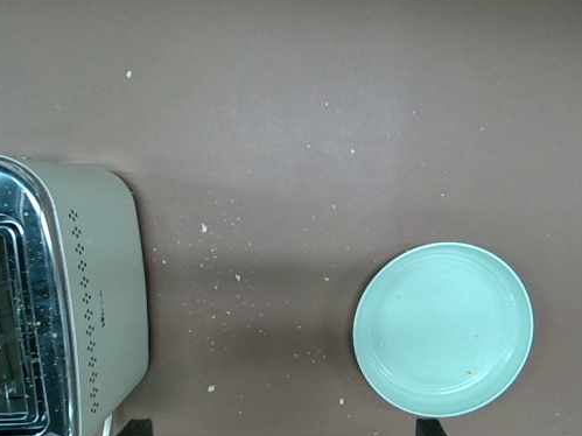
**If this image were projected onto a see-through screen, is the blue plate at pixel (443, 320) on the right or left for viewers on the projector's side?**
right

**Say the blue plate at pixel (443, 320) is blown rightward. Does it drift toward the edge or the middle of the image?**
the edge

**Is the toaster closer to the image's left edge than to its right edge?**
yes

